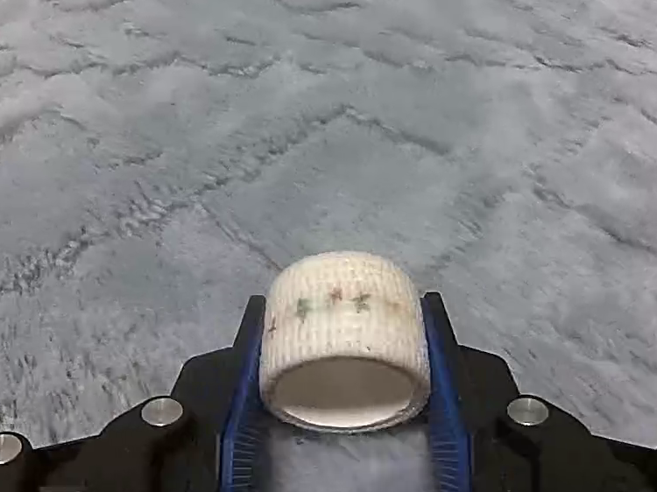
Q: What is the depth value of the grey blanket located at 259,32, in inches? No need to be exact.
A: ~8 in
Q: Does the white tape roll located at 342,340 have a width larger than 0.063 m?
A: no
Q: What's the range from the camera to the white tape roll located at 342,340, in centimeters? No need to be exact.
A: ~9 cm
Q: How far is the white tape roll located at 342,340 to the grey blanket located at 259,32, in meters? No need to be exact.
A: ~0.14 m
